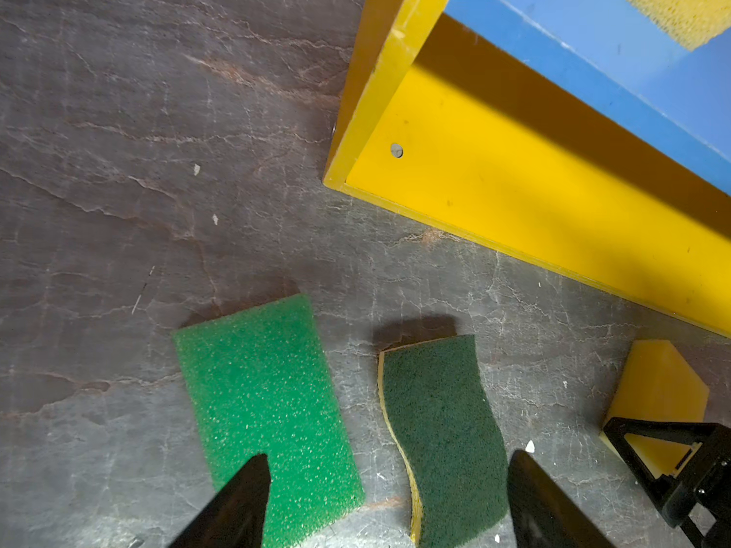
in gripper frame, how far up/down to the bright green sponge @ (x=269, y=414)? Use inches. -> down: 1.7
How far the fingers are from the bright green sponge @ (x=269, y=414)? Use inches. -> 3.8
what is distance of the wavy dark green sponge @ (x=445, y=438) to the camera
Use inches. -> 7.8
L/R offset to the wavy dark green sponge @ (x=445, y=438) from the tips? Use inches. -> right: 1.4
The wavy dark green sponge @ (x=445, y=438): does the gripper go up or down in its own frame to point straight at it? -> down
